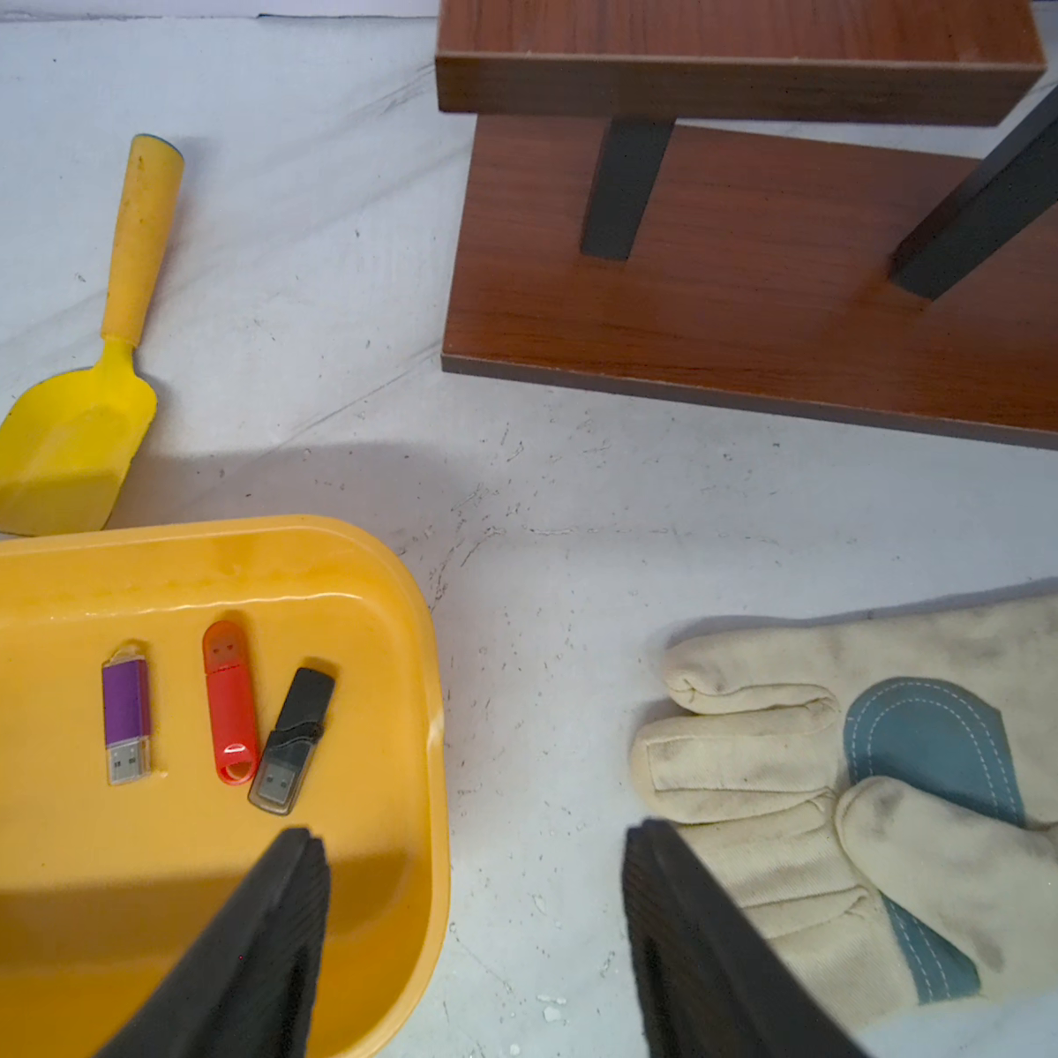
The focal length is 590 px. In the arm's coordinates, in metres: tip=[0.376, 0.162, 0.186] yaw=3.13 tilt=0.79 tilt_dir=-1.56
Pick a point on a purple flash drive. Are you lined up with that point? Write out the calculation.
Purple flash drive: at (129, 667)
Where the gripper would land, going straight down: (481, 781)
Gap right in the image ≈ -0.157 m
Gap up in the image ≈ 0.043 m
Image right, in the arm's axes = (cos(yaw), sin(yaw)) = (cos(3.13), sin(3.13)) = (-1.000, 0.012)
Image up, in the arm's axes = (-sin(yaw), cos(yaw)) = (-0.012, -1.000)
Move = gap right · image right + gap up · image up = -0.157 · (-1.000, 0.012) + 0.043 · (-0.012, -1.000) = (0.156, -0.045) m
Goal = tip + move = (0.376, 0.162) + (0.156, -0.045) = (0.532, 0.117) m
Length of the move = √(0.156² + (-0.045)²) = 0.162 m
Lined up (within 0.02 m)? 0.162 ≥ 0.02, so no
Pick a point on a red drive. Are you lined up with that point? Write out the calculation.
Red drive: at (223, 641)
Where the gripper would land, going straight down: (481, 781)
Gap right in the image ≈ -0.116 m
Gap up in the image ≈ 0.054 m
Image right, in the arm's axes = (cos(yaw), sin(yaw)) = (cos(3.13), sin(3.13)) = (-1.000, 0.012)
Image up, in the arm's axes = (-sin(yaw), cos(yaw)) = (-0.012, -1.000)
Move = gap right · image right + gap up · image up = -0.116 · (-1.000, 0.012) + 0.054 · (-0.012, -1.000) = (0.115, -0.055) m
Goal = tip + move = (0.376, 0.162) + (0.115, -0.055) = (0.491, 0.107) m
Length of the move = √(0.115² + (-0.055)²) = 0.127 m
Lined up (within 0.02 m)? 0.127 ≥ 0.02, so no
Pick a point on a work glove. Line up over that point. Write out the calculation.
Work glove: at (941, 791)
Where the gripper would land, going straight down: (481, 781)
Gap right in the image ≈ 0.191 m
Gap up in the image ≈ -0.002 m
Image right, in the arm's axes = (cos(yaw), sin(yaw)) = (cos(3.13), sin(3.13)) = (-1.000, 0.012)
Image up, in the arm's axes = (-sin(yaw), cos(yaw)) = (-0.012, -1.000)
Move = gap right · image right + gap up · image up = 0.191 · (-1.000, 0.012) + (-0.002) · (-0.012, -1.000) = (-0.191, 0.004) m
Goal = tip + move = (0.376, 0.162) + (-0.191, 0.004) = (0.185, 0.166) m
Length of the move = √((-0.191)² + 0.004²) = 0.191 m
Lined up already (within 0.02 m)? 0.191 ≥ 0.02, so no
